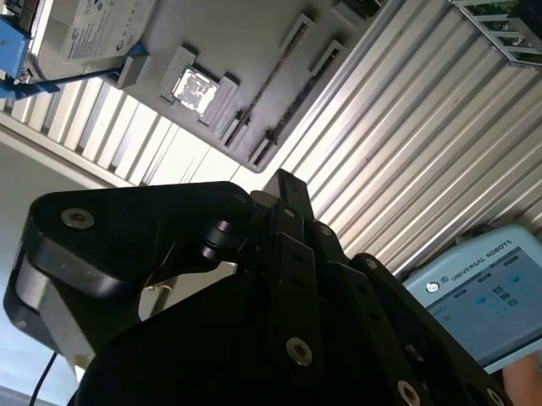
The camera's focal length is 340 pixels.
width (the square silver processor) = 0.04 m
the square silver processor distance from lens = 0.32 m
